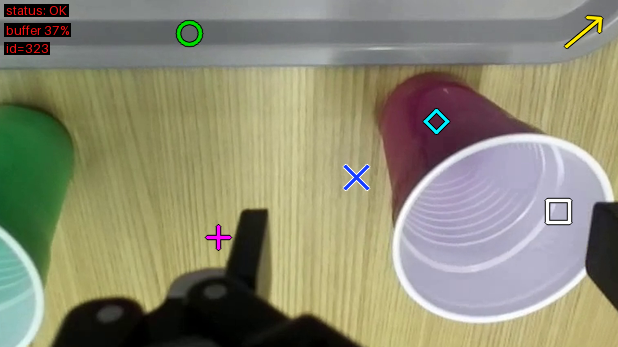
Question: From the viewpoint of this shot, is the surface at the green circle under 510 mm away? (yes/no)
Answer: yes

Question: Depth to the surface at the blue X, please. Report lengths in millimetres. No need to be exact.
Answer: 359

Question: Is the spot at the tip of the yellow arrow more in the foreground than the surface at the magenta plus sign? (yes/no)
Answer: yes

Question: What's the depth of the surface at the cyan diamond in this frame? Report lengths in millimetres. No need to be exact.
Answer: 263

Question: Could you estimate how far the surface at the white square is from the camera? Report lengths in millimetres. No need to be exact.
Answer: 274

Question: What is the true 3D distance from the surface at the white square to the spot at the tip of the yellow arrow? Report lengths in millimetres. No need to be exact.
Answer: 111

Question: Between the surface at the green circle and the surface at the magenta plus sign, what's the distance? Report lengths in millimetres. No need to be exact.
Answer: 133

